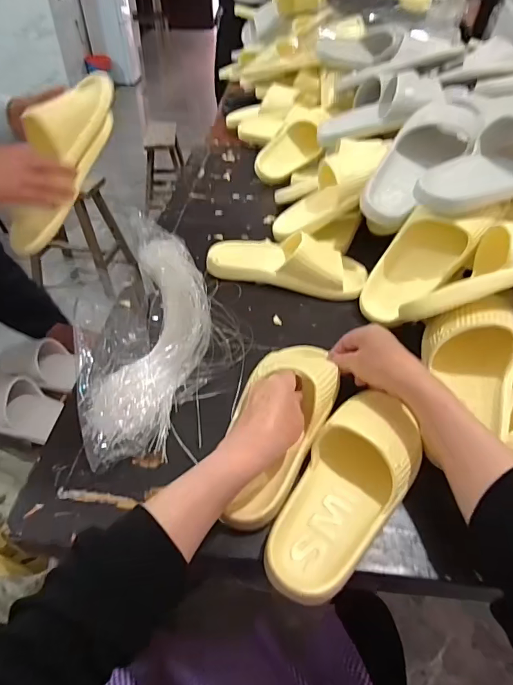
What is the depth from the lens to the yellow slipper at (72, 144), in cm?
64.9
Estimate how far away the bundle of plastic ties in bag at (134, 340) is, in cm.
53.9
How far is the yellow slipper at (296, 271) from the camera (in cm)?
66.5
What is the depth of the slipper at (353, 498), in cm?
40.0
